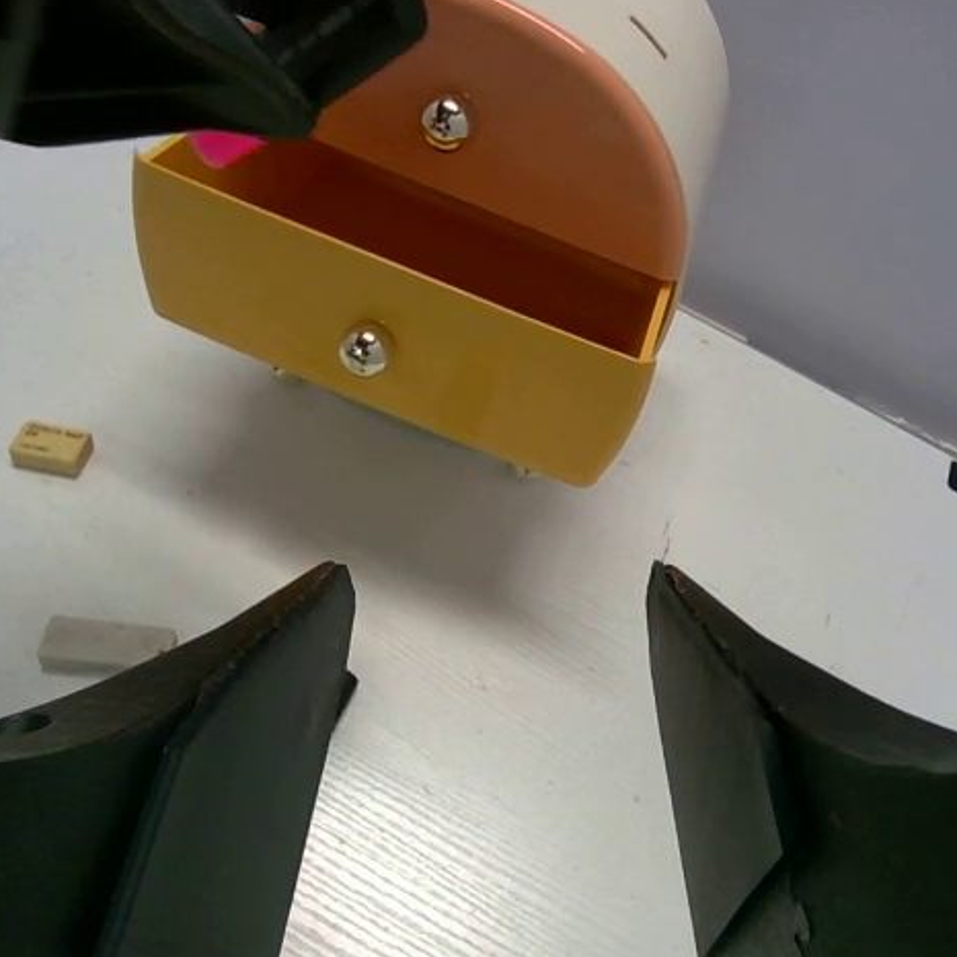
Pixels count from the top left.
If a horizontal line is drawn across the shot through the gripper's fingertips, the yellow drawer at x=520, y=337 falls above it.
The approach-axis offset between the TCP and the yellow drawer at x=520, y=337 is 17 centimeters.
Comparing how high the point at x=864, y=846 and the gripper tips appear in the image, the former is lower.
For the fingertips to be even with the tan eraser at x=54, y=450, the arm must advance 19 centimeters.
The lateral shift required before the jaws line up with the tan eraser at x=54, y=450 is 24 centimeters to the left.
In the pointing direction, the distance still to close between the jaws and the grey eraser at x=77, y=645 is 9 centimeters.
